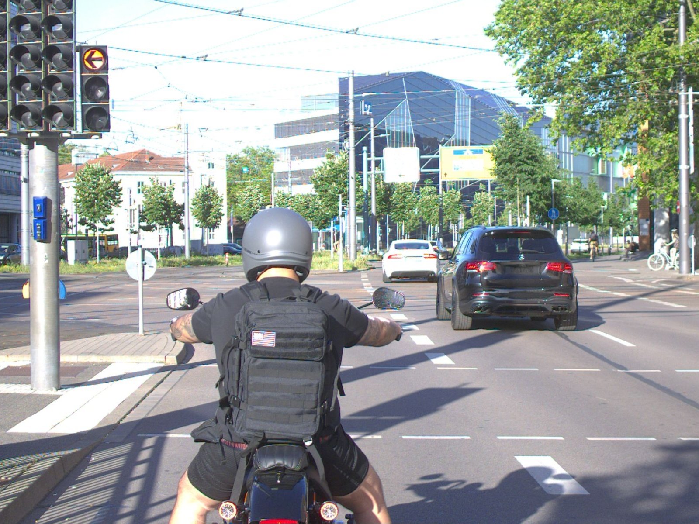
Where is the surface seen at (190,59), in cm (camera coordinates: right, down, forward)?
(-352, -447, 3317)

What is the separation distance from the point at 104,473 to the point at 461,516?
8.45ft

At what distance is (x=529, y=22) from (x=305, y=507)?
210 ft

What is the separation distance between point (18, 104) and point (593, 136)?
185 feet

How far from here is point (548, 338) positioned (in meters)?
21.8

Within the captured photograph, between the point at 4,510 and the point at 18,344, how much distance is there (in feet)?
43.1

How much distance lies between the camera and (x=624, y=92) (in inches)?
2591

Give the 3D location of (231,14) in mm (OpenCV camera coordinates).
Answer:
(-2162, -4525, 27491)

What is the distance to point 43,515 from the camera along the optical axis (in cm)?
809

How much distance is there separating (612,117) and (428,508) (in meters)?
62.2

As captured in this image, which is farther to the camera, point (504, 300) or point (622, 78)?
point (622, 78)

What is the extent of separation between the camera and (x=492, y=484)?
30.5 feet

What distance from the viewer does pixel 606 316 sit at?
2739 centimetres

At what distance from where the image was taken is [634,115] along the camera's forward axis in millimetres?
65041

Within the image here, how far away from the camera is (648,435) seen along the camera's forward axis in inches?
459

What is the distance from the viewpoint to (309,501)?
480 centimetres

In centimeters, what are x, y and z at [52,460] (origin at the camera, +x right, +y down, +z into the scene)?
(-184, 122, 925)

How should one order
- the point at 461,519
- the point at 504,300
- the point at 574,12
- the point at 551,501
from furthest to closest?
the point at 574,12
the point at 504,300
the point at 551,501
the point at 461,519

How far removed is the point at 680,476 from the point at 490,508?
178cm

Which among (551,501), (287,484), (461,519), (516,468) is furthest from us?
(516,468)

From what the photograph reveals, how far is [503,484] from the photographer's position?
9241 mm

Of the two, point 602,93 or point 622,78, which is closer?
point 622,78

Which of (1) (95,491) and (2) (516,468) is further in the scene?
(2) (516,468)
